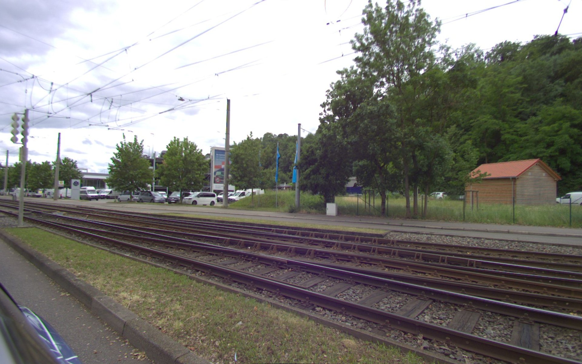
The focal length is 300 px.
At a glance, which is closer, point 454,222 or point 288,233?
point 288,233

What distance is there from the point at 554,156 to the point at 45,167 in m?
92.8

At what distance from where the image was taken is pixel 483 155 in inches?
1929

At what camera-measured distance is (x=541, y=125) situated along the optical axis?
149 feet

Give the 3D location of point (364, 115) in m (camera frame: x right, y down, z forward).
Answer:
(4.99, -4.06, 19.41)

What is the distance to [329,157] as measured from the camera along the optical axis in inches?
892

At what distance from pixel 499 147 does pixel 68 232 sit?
5819 centimetres

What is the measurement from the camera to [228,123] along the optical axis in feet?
105

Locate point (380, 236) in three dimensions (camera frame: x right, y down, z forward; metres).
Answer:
(3.51, 2.01, 11.25)

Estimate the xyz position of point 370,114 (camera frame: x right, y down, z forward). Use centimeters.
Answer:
(489, -372, 1752)

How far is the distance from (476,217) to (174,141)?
33409 millimetres

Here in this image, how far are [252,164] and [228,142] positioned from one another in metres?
3.45

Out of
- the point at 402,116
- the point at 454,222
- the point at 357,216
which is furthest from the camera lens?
the point at 357,216

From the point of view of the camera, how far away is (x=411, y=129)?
18.5 m

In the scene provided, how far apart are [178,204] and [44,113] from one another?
2179cm

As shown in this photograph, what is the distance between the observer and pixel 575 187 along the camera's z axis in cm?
4099

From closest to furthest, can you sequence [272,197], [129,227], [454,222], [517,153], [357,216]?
1. [129,227]
2. [454,222]
3. [357,216]
4. [272,197]
5. [517,153]

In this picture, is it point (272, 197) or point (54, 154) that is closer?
point (272, 197)

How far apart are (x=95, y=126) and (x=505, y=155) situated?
55.5 m

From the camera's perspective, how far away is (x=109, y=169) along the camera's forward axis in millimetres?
42619

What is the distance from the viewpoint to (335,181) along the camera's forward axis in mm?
26423

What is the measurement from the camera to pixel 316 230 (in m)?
12.6

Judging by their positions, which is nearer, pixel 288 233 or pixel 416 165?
pixel 288 233
